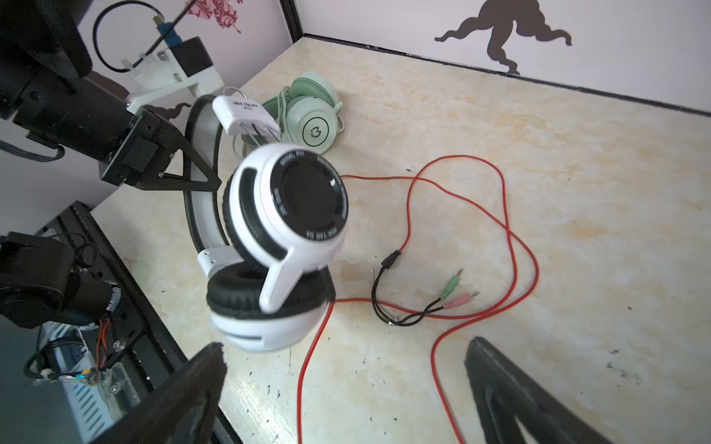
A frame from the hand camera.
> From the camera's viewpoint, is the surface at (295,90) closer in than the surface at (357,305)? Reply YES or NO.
NO.
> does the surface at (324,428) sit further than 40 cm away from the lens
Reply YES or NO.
NO.
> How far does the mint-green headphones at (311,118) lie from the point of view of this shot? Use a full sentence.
The distance between the lens and the mint-green headphones at (311,118) is 42.8 cm.
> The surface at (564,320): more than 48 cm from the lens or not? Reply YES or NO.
NO.
